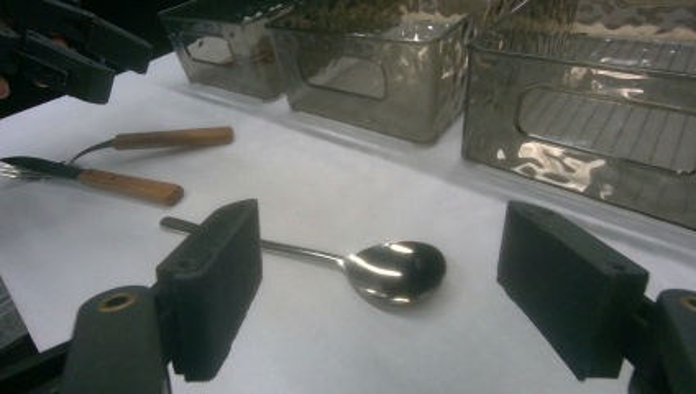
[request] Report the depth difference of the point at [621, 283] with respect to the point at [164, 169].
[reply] -0.225 m
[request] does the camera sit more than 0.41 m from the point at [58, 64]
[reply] No
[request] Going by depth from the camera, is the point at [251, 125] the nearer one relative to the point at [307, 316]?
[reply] No
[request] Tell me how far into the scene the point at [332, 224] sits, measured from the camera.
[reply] 0.218 m
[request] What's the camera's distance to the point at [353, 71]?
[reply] 0.264 m
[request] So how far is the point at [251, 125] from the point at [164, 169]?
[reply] 0.084 m
